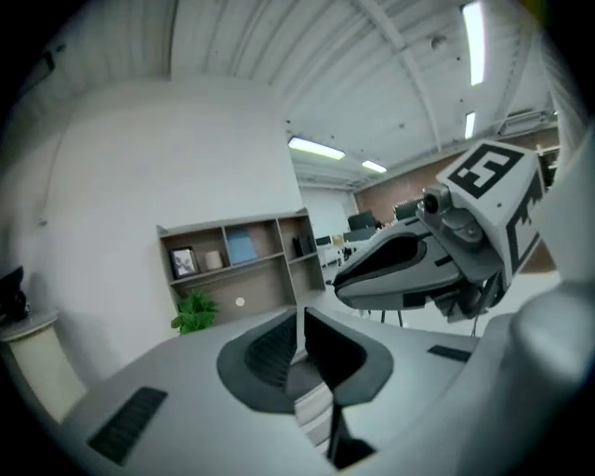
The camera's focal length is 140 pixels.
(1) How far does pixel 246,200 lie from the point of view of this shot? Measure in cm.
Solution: ~84.7 cm.
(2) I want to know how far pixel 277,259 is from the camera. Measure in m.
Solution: ~0.889 m.
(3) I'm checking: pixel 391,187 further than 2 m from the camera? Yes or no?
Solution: Yes.
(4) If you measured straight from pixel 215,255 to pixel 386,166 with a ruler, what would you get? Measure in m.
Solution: ~5.063 m.
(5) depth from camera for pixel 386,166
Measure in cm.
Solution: ~369.3 cm.
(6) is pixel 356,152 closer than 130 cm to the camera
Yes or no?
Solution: No.
